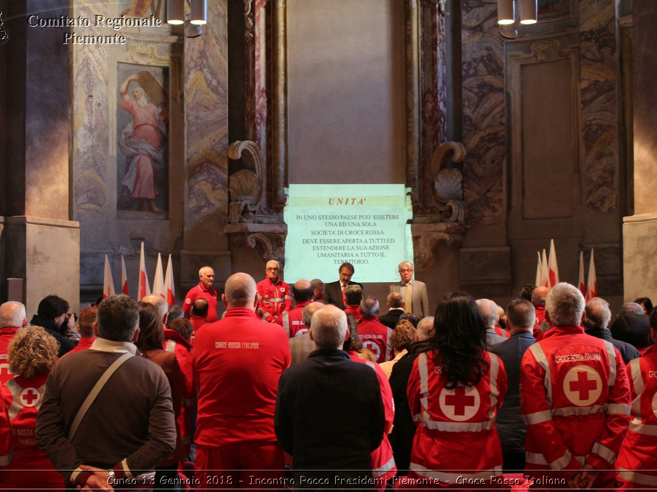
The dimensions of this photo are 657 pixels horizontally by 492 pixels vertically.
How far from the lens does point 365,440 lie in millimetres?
3410

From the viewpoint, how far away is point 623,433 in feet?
11.8

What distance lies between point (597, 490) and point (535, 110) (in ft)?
30.0

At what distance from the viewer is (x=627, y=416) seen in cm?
365

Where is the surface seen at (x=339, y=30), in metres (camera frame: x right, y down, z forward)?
(0.17, -3.52, 11.94)

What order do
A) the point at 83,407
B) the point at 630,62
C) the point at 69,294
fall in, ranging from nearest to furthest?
1. the point at 83,407
2. the point at 69,294
3. the point at 630,62

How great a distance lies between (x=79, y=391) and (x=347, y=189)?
8624 mm

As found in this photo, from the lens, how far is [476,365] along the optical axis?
3.46 m

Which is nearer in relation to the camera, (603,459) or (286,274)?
(603,459)

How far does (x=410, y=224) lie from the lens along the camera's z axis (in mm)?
11533

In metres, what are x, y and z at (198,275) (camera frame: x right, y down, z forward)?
(-2.03, 0.46, 11.46)

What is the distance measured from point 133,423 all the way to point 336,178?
28.8 ft

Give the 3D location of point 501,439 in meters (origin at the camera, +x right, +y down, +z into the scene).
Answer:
(0.97, 1.09, 4.12)

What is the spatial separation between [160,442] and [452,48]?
33.2 ft

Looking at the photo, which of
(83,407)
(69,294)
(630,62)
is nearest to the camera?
(83,407)

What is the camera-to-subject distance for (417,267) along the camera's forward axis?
11.5 metres

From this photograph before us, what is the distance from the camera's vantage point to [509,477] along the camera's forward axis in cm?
430

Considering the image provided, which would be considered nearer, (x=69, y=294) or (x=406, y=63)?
(x=69, y=294)

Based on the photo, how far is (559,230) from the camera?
1147 cm

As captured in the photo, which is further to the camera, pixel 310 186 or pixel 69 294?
pixel 310 186

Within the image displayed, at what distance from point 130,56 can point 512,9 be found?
608 centimetres

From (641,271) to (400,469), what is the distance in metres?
5.36

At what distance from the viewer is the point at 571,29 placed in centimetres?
1152
